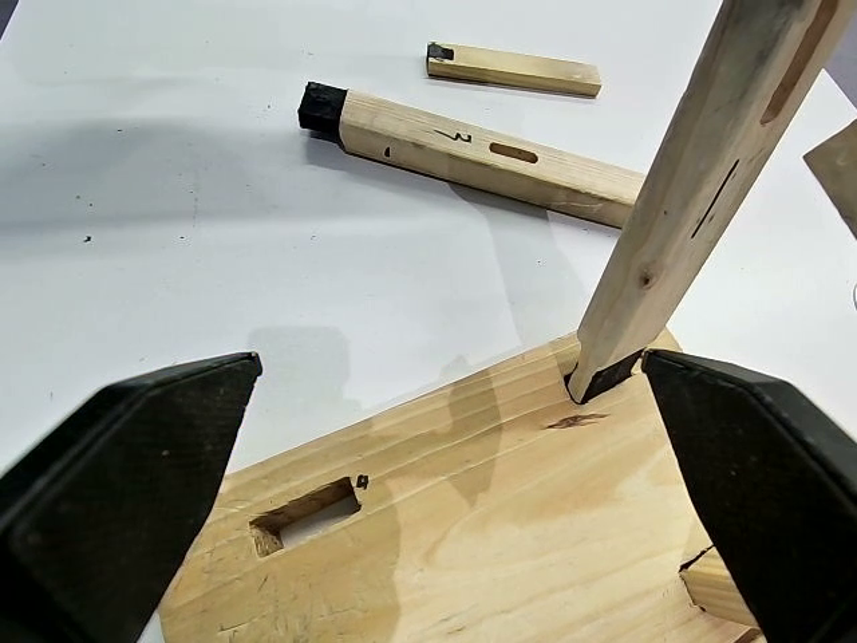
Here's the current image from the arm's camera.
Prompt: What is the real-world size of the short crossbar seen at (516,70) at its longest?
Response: 13.5 cm

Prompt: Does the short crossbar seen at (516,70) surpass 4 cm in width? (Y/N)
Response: N

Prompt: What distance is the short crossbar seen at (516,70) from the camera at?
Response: 30.2 cm

